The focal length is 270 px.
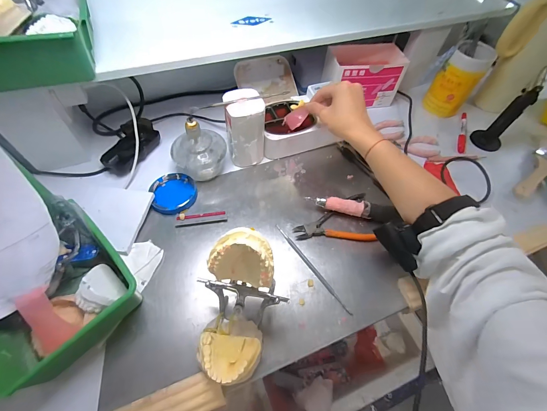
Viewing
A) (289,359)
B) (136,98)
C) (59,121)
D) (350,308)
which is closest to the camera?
(289,359)

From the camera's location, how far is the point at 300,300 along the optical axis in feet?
1.25

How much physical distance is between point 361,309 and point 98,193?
18.13 inches

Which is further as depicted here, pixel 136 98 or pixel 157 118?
pixel 157 118

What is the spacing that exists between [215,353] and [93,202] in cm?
31.5

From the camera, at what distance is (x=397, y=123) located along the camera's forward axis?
1.928 ft

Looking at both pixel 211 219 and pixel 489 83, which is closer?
pixel 211 219

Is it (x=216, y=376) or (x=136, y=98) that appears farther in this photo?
(x=136, y=98)

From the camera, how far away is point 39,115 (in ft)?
1.38

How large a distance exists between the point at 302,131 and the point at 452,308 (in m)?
0.35

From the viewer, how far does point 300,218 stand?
17.83 inches

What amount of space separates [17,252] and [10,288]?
0.04 m

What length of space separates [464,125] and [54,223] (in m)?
0.78

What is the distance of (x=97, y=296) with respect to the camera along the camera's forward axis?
1.063 ft

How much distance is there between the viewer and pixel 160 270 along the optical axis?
0.40 meters

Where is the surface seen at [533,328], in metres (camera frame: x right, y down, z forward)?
(0.220, 0.104, 0.227)

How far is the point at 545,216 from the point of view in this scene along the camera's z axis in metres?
0.49

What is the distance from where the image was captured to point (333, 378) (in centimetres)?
44.4

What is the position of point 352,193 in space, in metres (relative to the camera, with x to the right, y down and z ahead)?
(0.142, -0.022, 0.484)

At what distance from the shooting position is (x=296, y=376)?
455 mm

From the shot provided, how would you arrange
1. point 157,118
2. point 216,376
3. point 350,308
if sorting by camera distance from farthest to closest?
point 157,118, point 350,308, point 216,376

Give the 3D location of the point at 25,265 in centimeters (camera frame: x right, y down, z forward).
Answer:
(-30.2, 7.3, 32.7)

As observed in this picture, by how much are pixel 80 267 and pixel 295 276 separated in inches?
11.89
